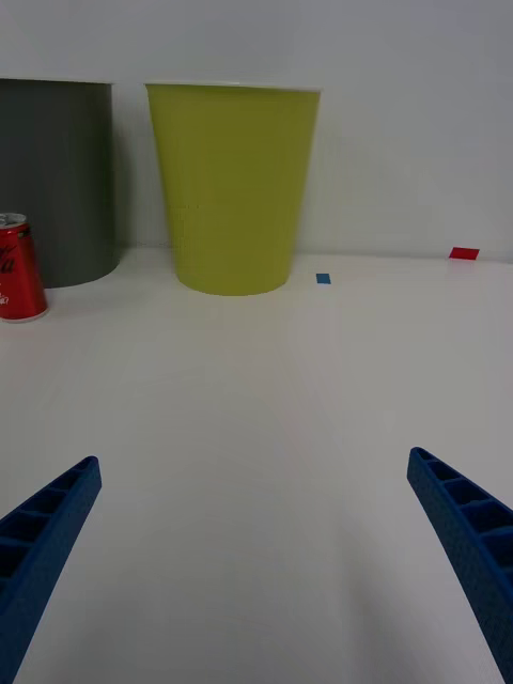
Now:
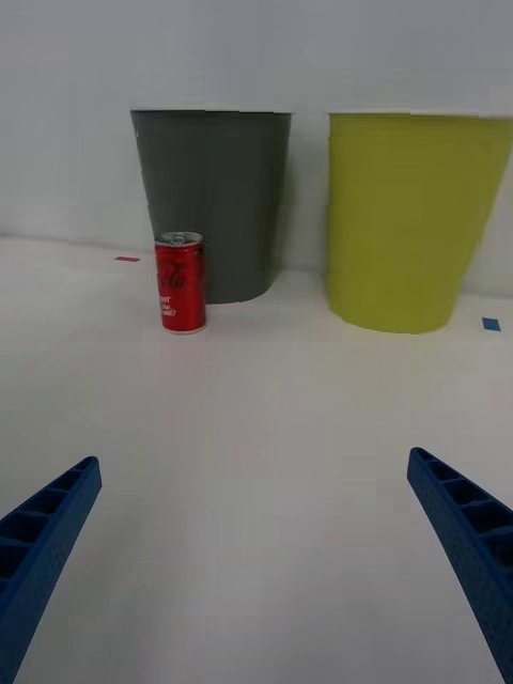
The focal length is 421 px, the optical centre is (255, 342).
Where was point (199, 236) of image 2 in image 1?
[23, 217]
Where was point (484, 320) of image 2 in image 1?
[317, 275]
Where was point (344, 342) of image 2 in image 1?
[193, 310]
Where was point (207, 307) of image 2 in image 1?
[48, 291]
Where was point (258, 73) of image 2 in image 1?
[68, 36]
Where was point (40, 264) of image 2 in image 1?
out of view
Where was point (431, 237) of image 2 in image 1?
[257, 202]
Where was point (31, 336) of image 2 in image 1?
out of view
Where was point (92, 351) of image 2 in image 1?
out of view
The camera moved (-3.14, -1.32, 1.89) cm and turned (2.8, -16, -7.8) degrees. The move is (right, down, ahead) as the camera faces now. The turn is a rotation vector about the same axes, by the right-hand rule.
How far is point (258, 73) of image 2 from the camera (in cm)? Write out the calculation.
In image 1: (68, 36)
Lens distortion: too large to triangulate
Estimated depth ~ 56.3 cm
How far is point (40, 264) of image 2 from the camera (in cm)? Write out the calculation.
In image 1: out of view, so can't triangulate
Estimated depth ~ 68.5 cm
